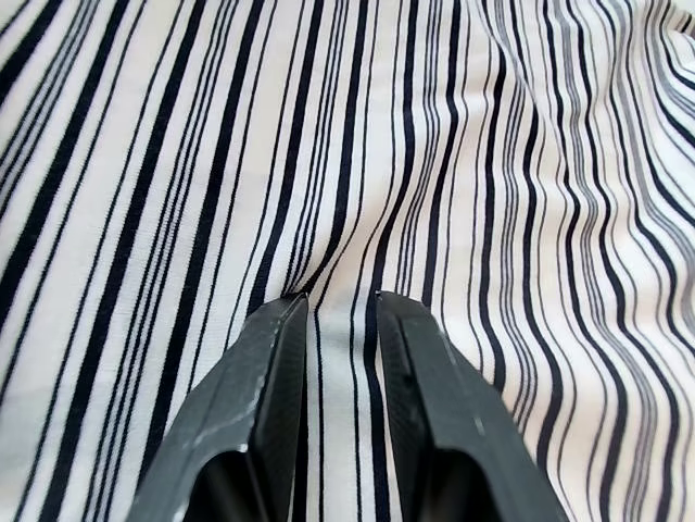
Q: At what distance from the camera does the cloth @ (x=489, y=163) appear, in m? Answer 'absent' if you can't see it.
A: 0.130
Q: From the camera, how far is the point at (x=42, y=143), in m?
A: 0.079
